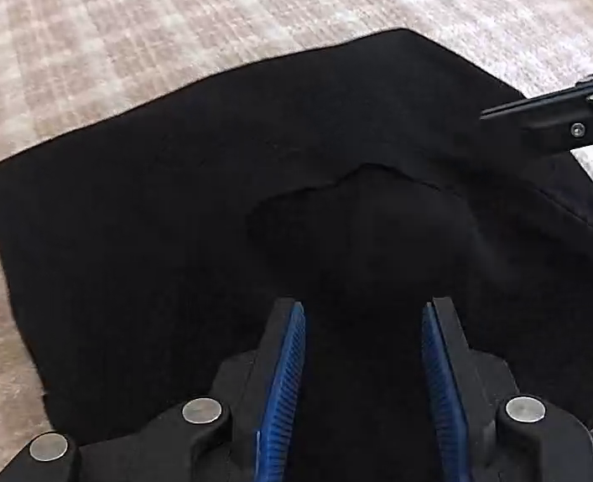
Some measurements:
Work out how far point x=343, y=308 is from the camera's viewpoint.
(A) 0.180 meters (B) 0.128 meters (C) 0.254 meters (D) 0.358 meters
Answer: A
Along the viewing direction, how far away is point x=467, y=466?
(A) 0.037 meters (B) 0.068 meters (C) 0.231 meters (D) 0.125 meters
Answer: B
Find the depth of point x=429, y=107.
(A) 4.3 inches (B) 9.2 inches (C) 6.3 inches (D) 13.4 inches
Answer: B
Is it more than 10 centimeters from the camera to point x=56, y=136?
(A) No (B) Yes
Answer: B
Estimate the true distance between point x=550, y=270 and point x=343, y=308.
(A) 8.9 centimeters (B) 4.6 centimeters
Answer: A
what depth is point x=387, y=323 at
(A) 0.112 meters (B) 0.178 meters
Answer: B
